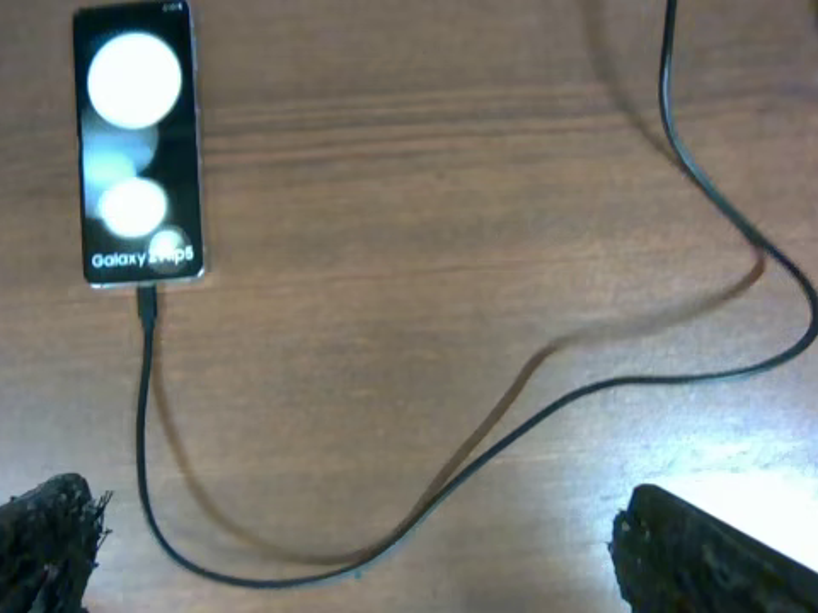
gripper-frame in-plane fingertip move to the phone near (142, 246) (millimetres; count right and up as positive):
-129, -30
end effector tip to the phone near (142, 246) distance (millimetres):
266
